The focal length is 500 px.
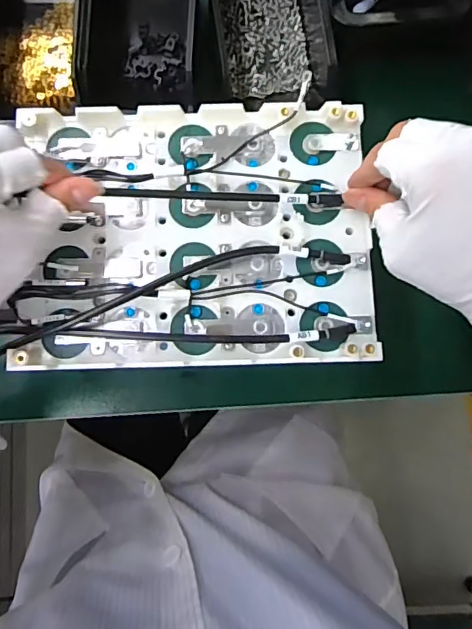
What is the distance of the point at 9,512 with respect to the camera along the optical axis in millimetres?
783

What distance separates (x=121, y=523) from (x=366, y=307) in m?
0.37

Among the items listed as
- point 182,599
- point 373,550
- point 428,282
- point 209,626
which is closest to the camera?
point 428,282

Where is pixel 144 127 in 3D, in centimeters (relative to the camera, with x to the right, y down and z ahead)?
(-6.4, -13.2, 33.9)

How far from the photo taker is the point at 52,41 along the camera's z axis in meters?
0.49

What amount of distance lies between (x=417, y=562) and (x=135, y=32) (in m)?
1.26

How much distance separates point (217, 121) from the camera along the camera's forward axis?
33.6cm

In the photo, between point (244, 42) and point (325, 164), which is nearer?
point (325, 164)

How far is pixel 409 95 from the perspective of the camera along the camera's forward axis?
0.50 meters

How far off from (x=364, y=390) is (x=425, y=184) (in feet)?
0.88

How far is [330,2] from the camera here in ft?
1.38

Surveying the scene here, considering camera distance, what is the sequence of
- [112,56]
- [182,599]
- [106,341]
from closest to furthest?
[106,341] < [182,599] < [112,56]

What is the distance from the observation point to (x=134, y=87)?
47.5cm

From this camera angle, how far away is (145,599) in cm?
40.5

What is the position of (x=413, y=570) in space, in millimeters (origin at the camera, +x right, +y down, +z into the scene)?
(419, 603, 1236)

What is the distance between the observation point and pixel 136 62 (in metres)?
0.49

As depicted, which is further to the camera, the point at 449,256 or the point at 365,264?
the point at 365,264

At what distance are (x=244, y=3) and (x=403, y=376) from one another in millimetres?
412

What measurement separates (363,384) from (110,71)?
386 millimetres

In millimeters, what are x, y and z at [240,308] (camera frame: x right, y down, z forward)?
(3, -4, 328)

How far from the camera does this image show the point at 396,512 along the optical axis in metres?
1.27

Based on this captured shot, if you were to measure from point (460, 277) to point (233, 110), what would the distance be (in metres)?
0.18

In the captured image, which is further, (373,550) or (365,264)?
(373,550)
